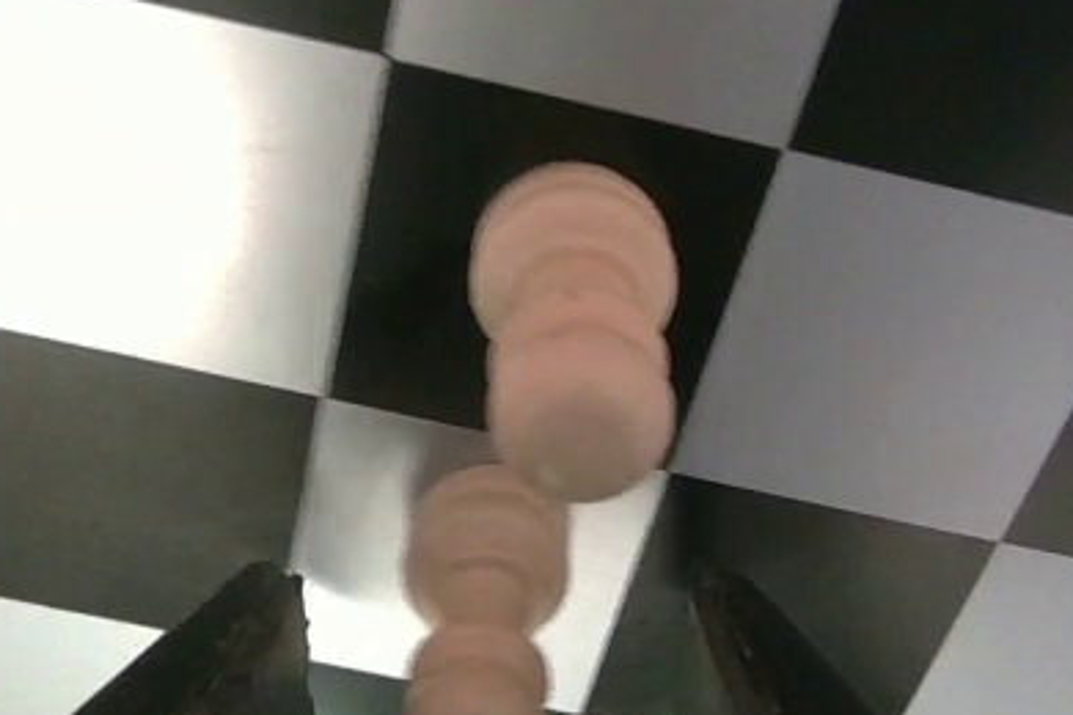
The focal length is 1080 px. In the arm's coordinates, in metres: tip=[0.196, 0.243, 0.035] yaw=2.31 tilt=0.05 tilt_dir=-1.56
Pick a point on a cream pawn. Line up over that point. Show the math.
Cream pawn: pixel (488, 664)
Going straight down, the gripper lands at: (503, 630)
Error right in the picture ≈ -0.001 m
Error up in the picture ≈ 0.009 m, after correcting for the viewing angle (in raw pixels, the point is below the landing spot)
Picture right, in the arm's axes = (cos(yaw), sin(yaw)) = (cos(2.31), sin(2.31)) = (-0.674, 0.739)
Picture up, in the arm's axes = (-sin(yaw), cos(yaw)) = (-0.739, -0.674)
Move = error right · picture right + error up · picture up = -0.001 · (-0.674, 0.739) + 0.009 · (-0.739, -0.674) = (-0.006, -0.007) m
Target = tip + move = (0.196, 0.243) + (-0.006, -0.007) = (0.190, 0.236) m
Distance to move = √((-0.006)² + (-0.007)²) = 0.009 m
Lined up before moving (within 0.02 m)? 0.009 < 0.02, so yes
